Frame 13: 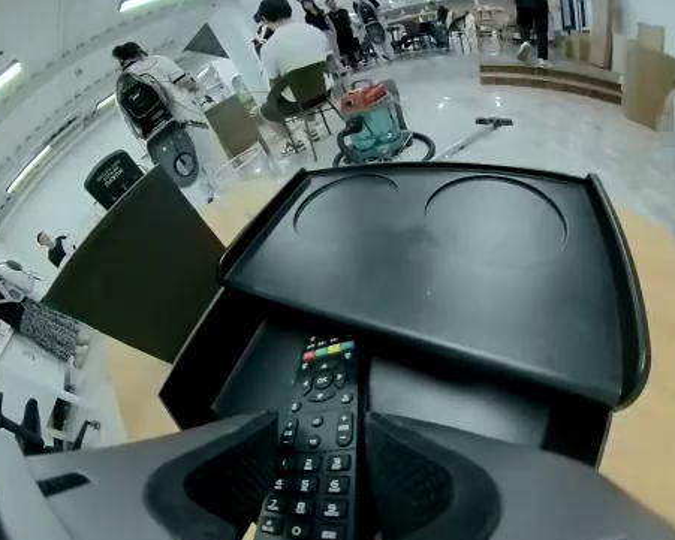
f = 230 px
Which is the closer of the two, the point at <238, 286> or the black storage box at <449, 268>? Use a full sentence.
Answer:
Between the black storage box at <449, 268> and the point at <238, 286>, the nearer to the camera turns out to be the black storage box at <449, 268>.
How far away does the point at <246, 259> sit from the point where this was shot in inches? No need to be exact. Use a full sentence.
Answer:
The distance between the camera and the point at <246, 259> comes out to 7 in.
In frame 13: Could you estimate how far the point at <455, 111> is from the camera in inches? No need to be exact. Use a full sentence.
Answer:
The image puts the point at <455, 111> at a depth of 64 in.
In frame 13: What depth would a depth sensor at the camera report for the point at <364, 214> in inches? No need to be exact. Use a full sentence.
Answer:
The estimated depth of the point at <364, 214> from the camera is 6 in.
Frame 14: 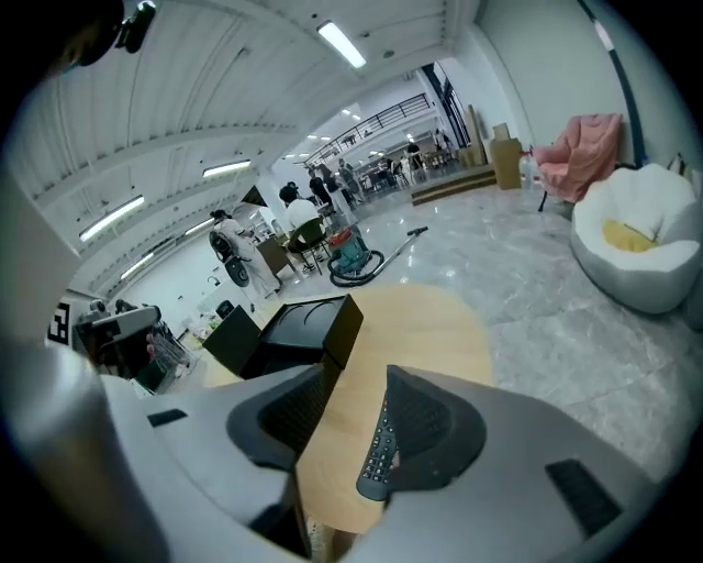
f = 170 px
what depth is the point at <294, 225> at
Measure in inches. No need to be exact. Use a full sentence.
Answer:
The distance between the lens and the point at <294, 225> is 76 in.
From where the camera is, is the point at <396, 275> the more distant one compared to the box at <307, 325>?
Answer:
Yes.
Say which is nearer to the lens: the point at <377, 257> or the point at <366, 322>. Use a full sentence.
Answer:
The point at <377, 257> and the point at <366, 322> differ in depth, and the closer of them is the point at <366, 322>.
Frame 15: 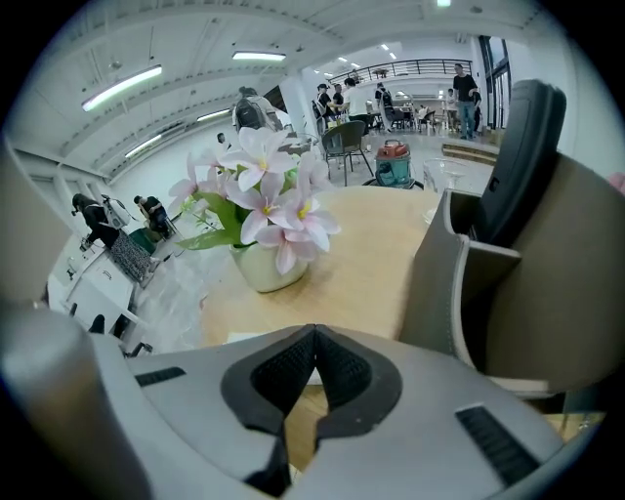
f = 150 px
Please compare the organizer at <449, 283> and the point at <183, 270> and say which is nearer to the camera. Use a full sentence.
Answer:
Of the organizer at <449, 283> and the point at <183, 270>, the lower depth value goes to the organizer at <449, 283>.
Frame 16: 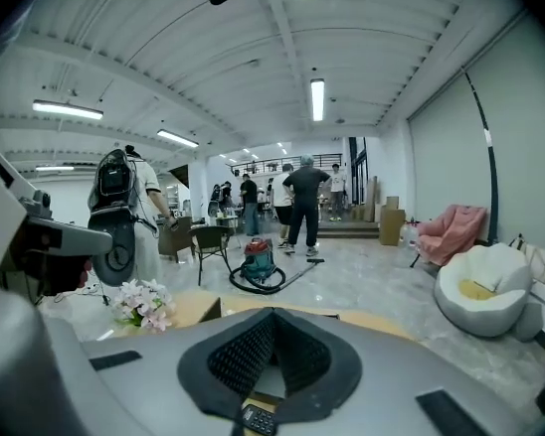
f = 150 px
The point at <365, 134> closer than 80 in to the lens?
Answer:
No.
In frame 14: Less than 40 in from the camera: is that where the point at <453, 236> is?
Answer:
No.
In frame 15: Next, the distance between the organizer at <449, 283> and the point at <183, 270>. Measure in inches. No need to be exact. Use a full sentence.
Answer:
The vector from the organizer at <449, 283> to the point at <183, 270> has a length of 77 in.
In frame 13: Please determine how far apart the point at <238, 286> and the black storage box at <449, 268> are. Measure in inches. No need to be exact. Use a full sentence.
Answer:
The straight-line distance between the point at <238, 286> and the black storage box at <449, 268> is 5 in.
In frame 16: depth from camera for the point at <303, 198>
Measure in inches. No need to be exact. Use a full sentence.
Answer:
Relative to the camera, the point at <303, 198> sits at a depth of 91 in.
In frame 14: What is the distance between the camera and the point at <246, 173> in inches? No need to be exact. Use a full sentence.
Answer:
From the lens, the point at <246, 173> is about 147 in away.
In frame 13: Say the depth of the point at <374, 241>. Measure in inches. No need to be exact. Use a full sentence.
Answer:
From the lens, the point at <374, 241> is about 5 in away.
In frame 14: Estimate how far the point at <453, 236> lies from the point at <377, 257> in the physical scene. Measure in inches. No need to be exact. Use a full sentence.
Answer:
The vector from the point at <377, 257> to the point at <453, 236> has a length of 32 in.
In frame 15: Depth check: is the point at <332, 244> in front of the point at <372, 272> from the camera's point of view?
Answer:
No.
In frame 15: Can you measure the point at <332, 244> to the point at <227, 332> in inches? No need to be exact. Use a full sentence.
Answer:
The vector from the point at <332, 244> to the point at <227, 332> has a length of 8 in.
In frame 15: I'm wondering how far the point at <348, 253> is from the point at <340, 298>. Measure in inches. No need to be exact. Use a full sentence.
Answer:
A string stretched from the point at <340, 298> to the point at <348, 253> would measure 3 in.
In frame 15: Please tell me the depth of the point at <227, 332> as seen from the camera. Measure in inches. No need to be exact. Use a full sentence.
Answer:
The point at <227, 332> sits 7 in from the camera.
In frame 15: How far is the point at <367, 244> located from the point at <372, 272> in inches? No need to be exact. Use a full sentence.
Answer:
A string stretched from the point at <367, 244> to the point at <372, 272> would measure 2 in.
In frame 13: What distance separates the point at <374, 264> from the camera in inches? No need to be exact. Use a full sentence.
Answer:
The point at <374, 264> is at a depth of 5 in.
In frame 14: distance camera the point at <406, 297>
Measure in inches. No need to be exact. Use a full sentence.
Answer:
The point at <406, 297> has a depth from the camera of 15 in.
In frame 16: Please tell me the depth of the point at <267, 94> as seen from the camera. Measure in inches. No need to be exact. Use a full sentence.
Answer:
The camera is separated from the point at <267, 94> by 94 in.
